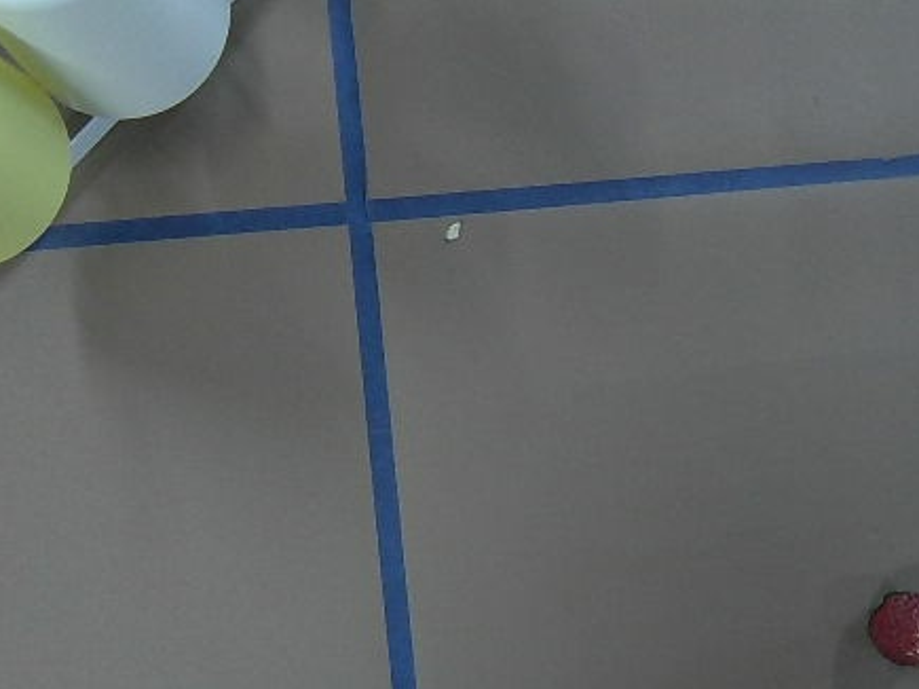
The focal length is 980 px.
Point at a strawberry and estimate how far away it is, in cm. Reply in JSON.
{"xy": [907, 628], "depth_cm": 39.5}
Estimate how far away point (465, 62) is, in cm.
42.5
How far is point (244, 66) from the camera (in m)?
0.42
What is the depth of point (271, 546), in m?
0.40
